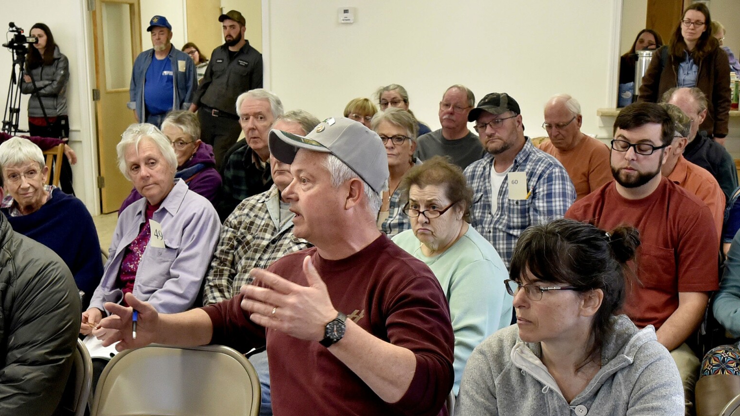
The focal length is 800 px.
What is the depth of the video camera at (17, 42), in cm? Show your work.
Edges: (10, 22), (22, 67)
True size ≈ 43.7 cm
Apparent size = sqrt((22 - 10)^2 + (67 - 22)^2) = 47 px
Depth = focal length * true size / apparent size = 800 * 43.7 / 47 = 743.8 cm
